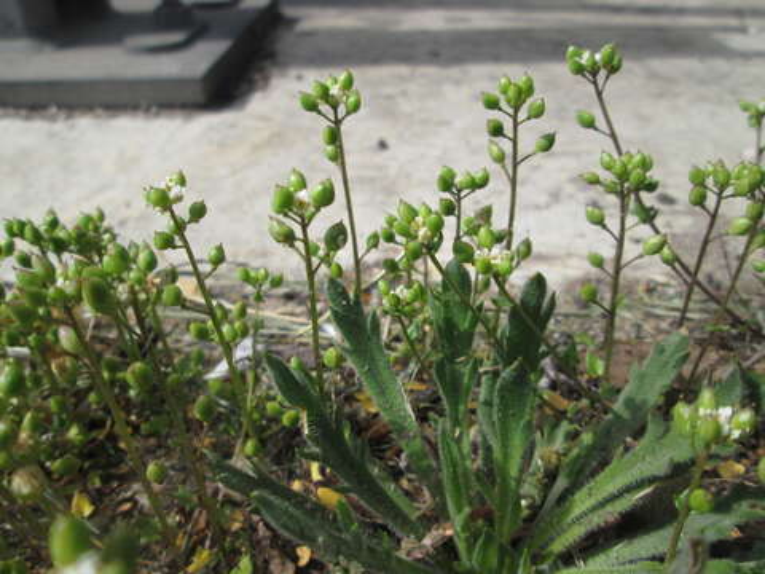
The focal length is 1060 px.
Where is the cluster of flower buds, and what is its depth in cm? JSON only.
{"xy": [713, 420], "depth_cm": 12.2}
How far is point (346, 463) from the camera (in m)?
0.164
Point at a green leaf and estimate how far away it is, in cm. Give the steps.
Position in the image: (381, 380)
Edge pixels: (330, 279), (440, 499)
Apparent span = √((440 - 330)² + (499 - 279)²) = 246 px
Actual span ≈ 3.9 cm
Distance from the camera = focal length · actual span / apparent span = 1060 · 3.9 / 246 = 16.8 cm
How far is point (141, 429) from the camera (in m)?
0.197
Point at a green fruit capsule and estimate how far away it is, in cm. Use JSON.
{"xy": [67, 541], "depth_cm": 9.4}
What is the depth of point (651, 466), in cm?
15.7
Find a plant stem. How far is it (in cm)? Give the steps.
Position in the image: (121, 428)
Edge pixels: (67, 306), (172, 546)
Apparent span = √((172 - 67)² + (546 - 306)²) = 262 px
Actual span ≈ 3.7 cm
Distance from the camera = focal length · actual span / apparent span = 1060 · 3.7 / 262 = 15.0 cm
